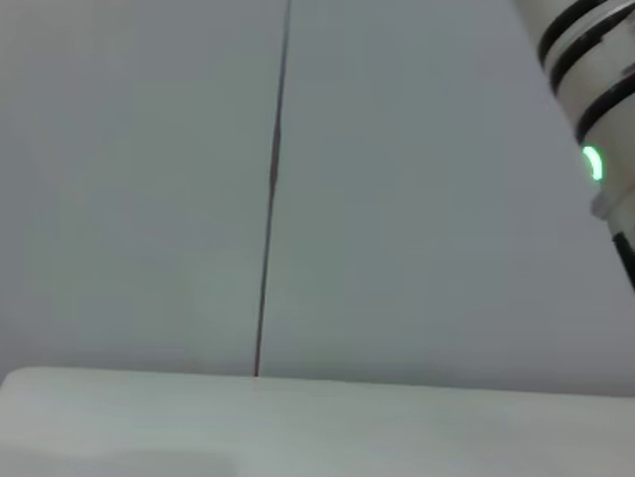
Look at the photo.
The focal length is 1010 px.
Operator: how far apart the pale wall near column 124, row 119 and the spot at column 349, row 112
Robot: Straight line: 16.6 cm.
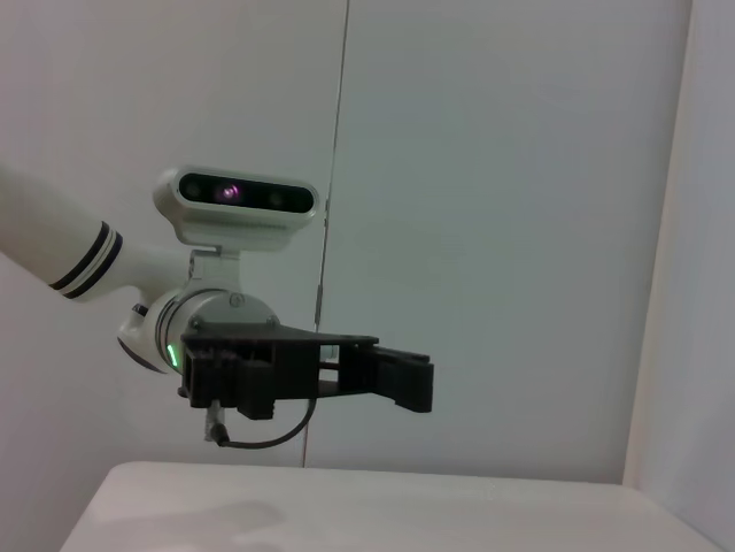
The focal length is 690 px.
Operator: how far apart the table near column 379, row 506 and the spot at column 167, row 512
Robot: Straight line: 19.2 cm.
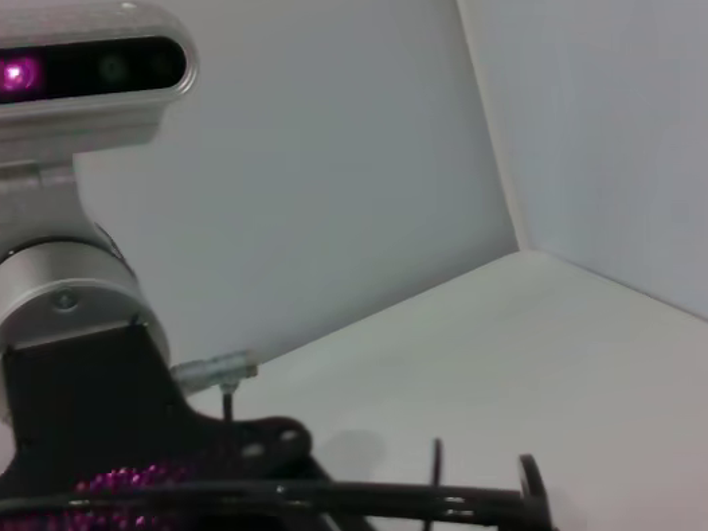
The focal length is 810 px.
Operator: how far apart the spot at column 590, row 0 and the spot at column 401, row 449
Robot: Straight line: 33.1 cm.
